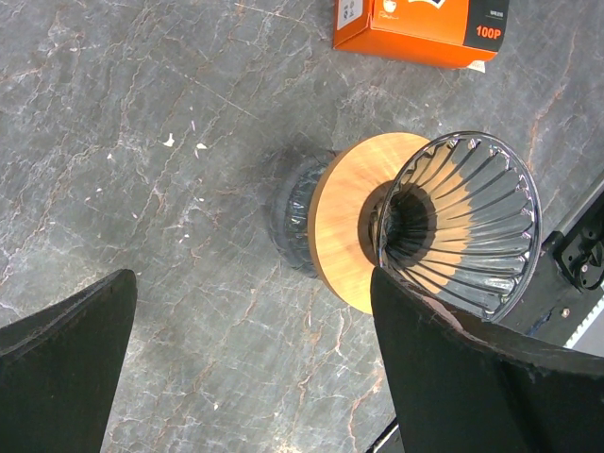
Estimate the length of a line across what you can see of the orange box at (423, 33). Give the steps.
True span: about 14.2 cm
Endpoints: (334, 33), (504, 33)
Span in pixels = 504 - 334 = 170 px
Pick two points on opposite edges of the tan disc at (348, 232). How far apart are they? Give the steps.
True span: about 10.1 cm
Endpoints: (330, 288), (381, 135)
Span in pixels = sqrt((381 - 330)^2 + (288 - 135)^2) = 161 px
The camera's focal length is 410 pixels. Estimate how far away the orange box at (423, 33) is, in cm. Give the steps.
Distance = focal length * true span / span in pixels = 410 * 14.2 / 170 = 34.2 cm
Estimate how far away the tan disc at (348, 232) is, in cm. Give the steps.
Distance = focal length * true span / span in pixels = 410 * 10.1 / 161 = 25.7 cm
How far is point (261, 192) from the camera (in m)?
0.346
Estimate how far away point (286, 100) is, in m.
0.344
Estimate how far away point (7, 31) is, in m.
0.276
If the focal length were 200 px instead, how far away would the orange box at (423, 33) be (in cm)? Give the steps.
Distance = focal length * true span / span in pixels = 200 * 14.2 / 170 = 16.7 cm
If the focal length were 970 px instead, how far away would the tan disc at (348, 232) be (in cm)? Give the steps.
Distance = focal length * true span / span in pixels = 970 * 10.1 / 161 = 60.9 cm
